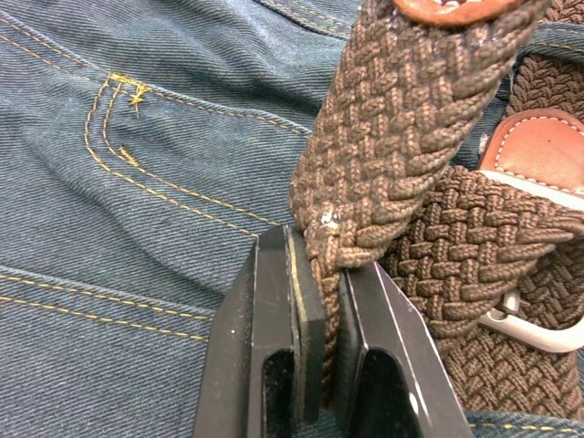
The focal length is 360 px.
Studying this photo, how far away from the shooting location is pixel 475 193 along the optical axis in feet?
0.263

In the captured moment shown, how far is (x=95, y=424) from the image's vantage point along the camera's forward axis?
9.0 centimetres

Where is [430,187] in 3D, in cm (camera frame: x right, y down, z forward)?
(2.6, -0.6, 6.7)

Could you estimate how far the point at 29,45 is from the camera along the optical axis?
147mm

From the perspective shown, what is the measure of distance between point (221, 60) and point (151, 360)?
0.355 ft

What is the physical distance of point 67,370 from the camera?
0.095 metres

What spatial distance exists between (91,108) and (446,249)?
5.04 inches

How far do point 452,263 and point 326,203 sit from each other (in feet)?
0.098

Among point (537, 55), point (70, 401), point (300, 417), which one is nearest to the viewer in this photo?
point (300, 417)

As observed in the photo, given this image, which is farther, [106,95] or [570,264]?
[106,95]

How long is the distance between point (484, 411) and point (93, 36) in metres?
0.185

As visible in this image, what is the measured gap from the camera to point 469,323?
0.246 ft

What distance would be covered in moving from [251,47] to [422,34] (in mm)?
91

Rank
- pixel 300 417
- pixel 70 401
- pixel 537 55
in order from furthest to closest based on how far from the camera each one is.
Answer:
1. pixel 537 55
2. pixel 70 401
3. pixel 300 417

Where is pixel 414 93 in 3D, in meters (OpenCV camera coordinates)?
(0.023, -0.023, 0.066)

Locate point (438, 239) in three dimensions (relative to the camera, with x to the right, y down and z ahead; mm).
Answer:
(33, 5, 80)

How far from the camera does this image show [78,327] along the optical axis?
0.100m

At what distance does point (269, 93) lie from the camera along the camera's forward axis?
0.438 ft

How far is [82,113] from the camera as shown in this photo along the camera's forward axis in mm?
129

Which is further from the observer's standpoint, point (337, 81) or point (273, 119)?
point (273, 119)

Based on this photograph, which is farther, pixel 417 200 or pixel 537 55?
pixel 537 55

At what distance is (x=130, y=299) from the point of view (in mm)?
103

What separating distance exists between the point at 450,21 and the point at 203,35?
113 mm
